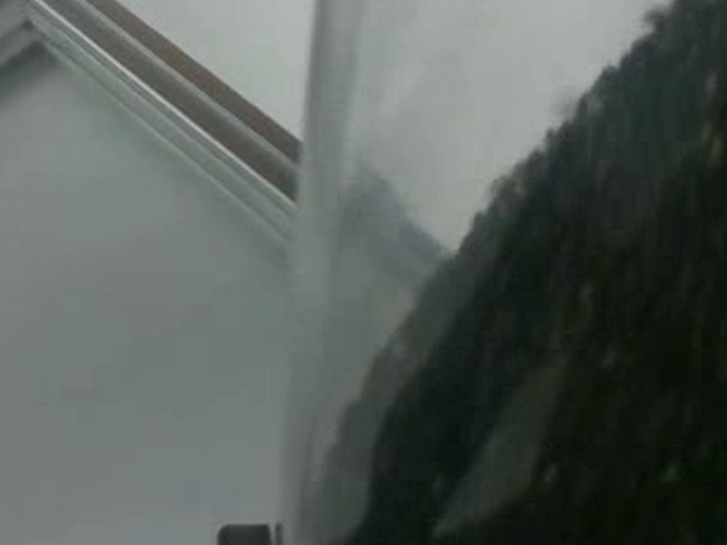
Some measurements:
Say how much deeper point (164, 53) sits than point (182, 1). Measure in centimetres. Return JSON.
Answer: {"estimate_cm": 26.9}
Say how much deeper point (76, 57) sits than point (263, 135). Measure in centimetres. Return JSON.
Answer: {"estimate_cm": 12.5}
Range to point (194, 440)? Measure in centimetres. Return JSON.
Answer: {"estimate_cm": 74.6}
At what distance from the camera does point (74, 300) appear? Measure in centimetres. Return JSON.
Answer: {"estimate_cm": 82.3}
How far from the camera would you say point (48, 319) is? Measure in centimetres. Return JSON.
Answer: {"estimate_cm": 81.8}
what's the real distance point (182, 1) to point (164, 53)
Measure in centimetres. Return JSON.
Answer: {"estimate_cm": 27.4}
